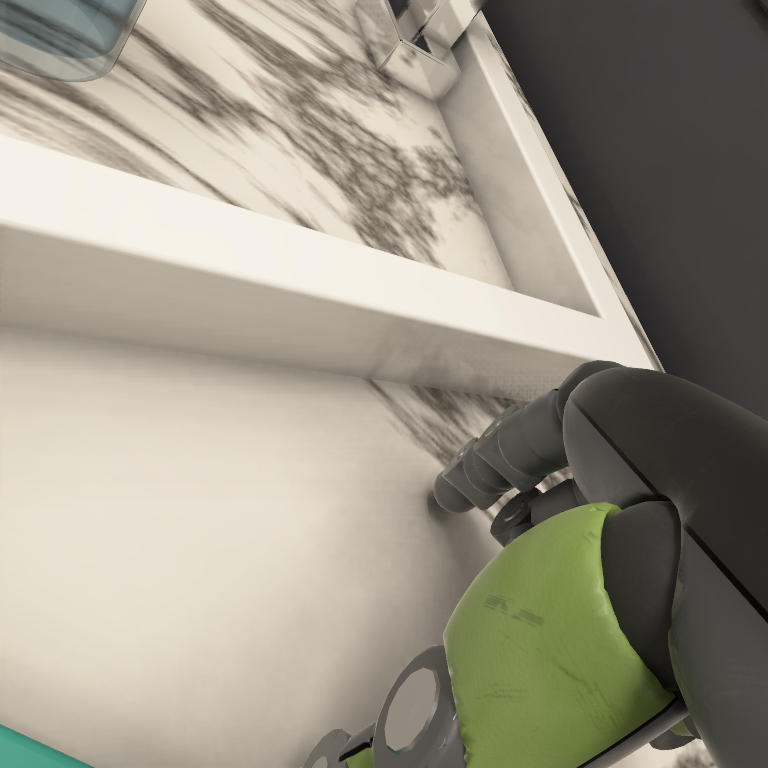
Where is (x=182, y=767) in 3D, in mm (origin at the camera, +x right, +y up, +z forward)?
(-40, -76, 129)

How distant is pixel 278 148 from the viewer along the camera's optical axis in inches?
10.16

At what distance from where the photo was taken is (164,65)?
24.0 cm

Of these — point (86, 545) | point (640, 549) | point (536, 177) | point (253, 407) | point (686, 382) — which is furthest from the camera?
point (536, 177)

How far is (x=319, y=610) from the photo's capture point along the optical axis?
0.165 meters

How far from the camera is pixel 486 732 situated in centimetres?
8.9

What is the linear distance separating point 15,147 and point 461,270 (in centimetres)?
19.7

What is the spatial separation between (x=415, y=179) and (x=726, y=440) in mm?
253

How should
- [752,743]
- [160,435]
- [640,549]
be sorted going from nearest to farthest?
[752,743], [640,549], [160,435]

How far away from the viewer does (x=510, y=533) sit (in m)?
0.161

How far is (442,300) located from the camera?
0.208 metres

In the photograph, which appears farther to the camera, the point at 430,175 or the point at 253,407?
the point at 430,175

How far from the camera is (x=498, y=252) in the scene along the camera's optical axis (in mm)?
330

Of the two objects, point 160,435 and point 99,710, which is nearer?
point 99,710

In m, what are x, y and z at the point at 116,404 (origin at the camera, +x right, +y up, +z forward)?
(-0.065, -0.005, 0.160)

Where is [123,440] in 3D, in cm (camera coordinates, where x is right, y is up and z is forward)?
(-6.2, -1.4, 15.6)

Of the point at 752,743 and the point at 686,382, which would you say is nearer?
the point at 752,743

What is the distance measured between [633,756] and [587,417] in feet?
0.495

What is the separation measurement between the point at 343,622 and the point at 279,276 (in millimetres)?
90

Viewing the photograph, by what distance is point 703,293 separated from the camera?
0.404m

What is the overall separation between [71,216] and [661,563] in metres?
0.127

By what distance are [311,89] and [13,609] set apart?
0.824 ft

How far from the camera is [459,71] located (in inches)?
14.39
